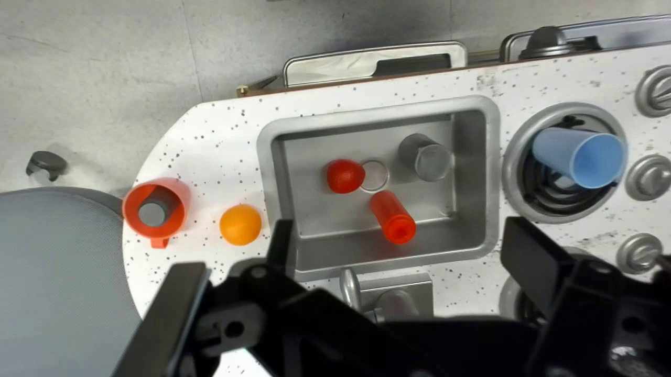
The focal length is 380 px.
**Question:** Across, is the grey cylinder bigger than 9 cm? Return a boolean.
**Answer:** False

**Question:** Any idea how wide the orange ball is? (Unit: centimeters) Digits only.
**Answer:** 4.2

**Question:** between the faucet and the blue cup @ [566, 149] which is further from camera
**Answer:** faucet

